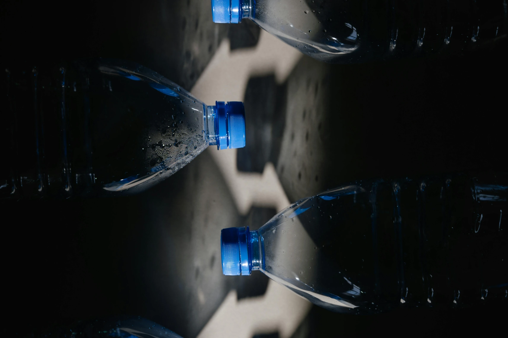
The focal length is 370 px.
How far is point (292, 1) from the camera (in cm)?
23.7
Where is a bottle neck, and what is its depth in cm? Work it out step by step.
Position in the image: (256, 251)
Edge pixels: (254, 230), (257, 269)
Size in pixels = √((257 − 254)² + (269 − 230)²) = 39 px
True size ≈ 2.7 cm
Depth = focal length × true size / size in pixels = 370 × 2.7 / 39 = 25.6 cm
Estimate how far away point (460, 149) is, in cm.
28.3
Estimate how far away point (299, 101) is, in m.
0.28
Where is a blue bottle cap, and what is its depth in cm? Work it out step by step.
Position in the image: (230, 125)
Edge pixels: (229, 101), (231, 148)
Size in pixels = √((231 − 229)² + (148 − 101)²) = 47 px
True size ≈ 2.9 cm
Depth = focal length × true size / size in pixels = 370 × 2.9 / 47 = 22.8 cm
